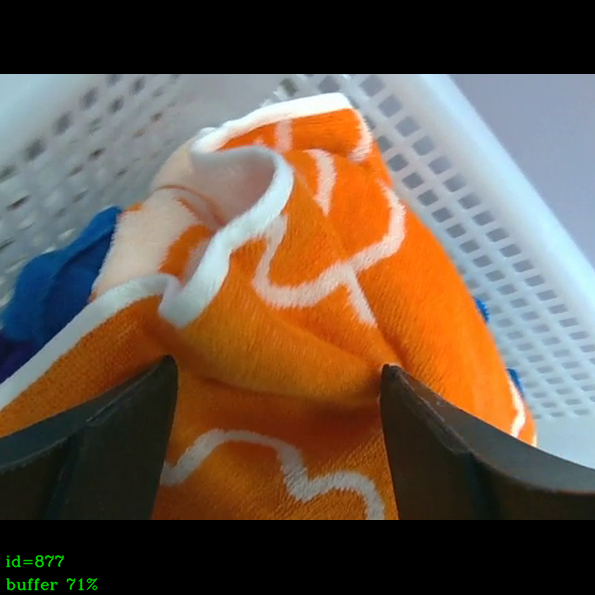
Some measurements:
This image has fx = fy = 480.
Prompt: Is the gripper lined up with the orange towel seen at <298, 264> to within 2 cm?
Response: No.

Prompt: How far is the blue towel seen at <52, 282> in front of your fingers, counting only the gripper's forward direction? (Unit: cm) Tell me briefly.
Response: Roughly 1.9 cm ahead of the tips.

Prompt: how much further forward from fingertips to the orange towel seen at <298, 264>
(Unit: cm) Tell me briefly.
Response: Something like 1.6 cm.

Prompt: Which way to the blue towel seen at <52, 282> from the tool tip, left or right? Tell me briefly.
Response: Going by the photo, left.

